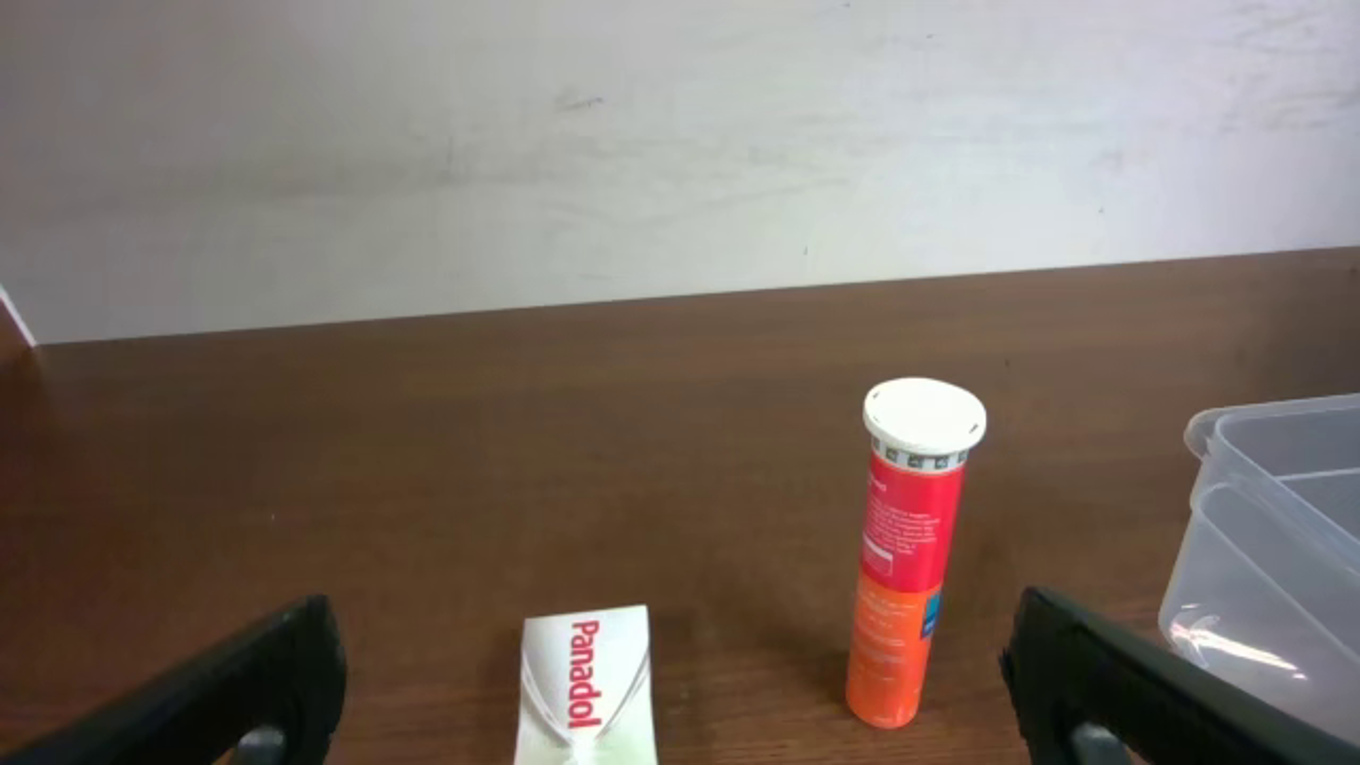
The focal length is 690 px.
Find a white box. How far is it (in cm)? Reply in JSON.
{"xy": [583, 649], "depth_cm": 26.2}
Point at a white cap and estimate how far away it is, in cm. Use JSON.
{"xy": [923, 415], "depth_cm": 20.0}
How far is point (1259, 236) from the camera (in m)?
0.633
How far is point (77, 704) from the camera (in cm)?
28.8
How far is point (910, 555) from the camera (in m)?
0.213
